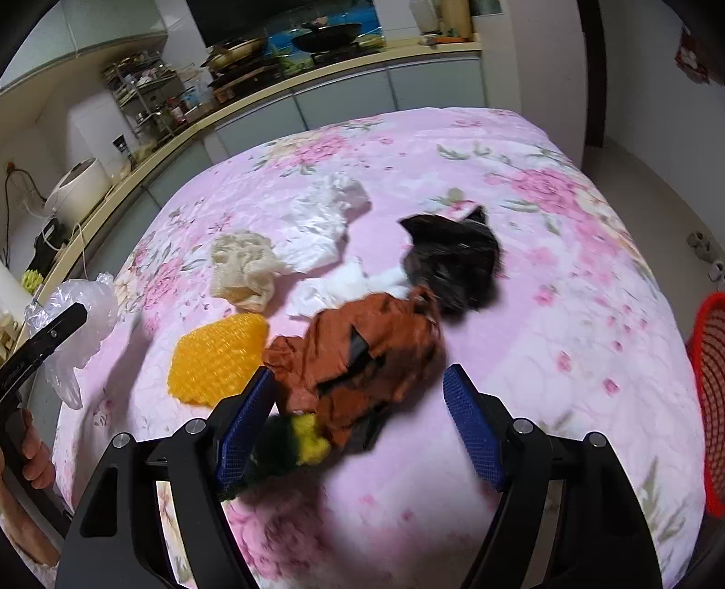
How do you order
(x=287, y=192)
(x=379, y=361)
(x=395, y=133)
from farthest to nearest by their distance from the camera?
1. (x=395, y=133)
2. (x=287, y=192)
3. (x=379, y=361)

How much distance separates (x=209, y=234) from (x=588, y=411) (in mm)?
381

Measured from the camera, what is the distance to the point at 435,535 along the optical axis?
0.278 ft

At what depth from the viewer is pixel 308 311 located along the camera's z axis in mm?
179

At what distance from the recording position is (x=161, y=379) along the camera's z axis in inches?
7.06

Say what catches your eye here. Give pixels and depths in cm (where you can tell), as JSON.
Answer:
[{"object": "black bag", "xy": [454, 260], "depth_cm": 12.9}, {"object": "green-and-yellow scrap", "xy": [294, 441], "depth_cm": 10.1}, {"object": "red basket", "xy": [711, 402]}, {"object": "pink floral table", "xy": [569, 255], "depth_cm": 14.9}, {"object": "cream cloth wad", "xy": [243, 269], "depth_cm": 17.7}, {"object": "yellow dimpled sheet", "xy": [218, 361], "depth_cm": 14.7}]

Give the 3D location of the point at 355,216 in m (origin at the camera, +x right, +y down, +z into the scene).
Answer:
(-0.006, -0.066, 0.234)

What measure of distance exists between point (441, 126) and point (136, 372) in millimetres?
456

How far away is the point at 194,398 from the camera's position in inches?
5.59

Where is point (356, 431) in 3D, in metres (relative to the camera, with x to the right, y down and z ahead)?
(-0.003, 0.060, 0.114)

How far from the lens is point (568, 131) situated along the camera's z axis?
696 millimetres

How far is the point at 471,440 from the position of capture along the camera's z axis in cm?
8.2

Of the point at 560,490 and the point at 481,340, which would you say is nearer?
the point at 560,490

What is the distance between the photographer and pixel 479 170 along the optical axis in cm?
23.4

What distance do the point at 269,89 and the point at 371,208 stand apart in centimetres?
99.3

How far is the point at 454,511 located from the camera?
0.09 metres

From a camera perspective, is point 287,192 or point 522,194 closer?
point 522,194

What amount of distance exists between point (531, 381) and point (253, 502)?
15.5 cm
